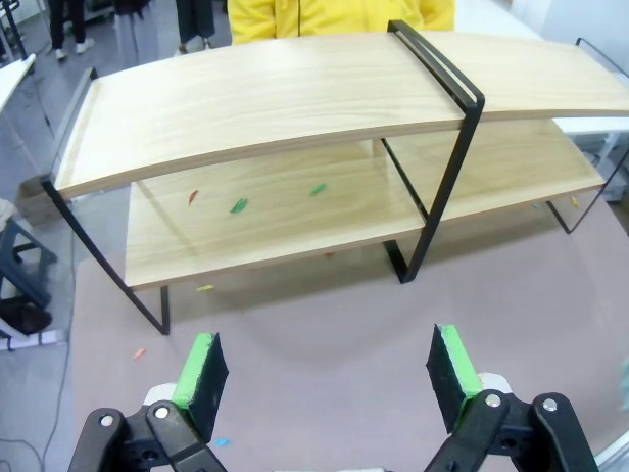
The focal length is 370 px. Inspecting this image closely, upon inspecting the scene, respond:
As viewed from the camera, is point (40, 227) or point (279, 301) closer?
point (279, 301)

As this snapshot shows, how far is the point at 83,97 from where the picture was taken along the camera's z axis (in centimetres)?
35.2

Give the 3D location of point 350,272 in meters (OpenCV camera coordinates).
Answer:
(0.061, 0.061, 0.622)

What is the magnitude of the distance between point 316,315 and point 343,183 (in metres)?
0.21

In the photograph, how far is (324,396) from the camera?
0.50m

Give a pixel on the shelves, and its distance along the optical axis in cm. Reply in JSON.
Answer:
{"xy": [298, 86], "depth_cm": 35.2}

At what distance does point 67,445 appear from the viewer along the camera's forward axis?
1.12 meters

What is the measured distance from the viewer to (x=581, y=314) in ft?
1.85

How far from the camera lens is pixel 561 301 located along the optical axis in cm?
58.1

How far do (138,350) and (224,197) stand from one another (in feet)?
0.95

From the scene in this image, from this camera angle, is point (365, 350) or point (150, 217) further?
point (365, 350)

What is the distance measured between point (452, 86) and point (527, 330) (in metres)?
0.44

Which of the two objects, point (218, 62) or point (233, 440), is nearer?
point (218, 62)

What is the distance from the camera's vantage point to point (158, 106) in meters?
0.34

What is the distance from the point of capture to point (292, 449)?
460mm

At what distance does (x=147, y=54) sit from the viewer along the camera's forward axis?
229.5 cm

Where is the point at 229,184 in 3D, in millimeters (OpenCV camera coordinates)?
(-122, -74, 520)

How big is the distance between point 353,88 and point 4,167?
2.81 meters
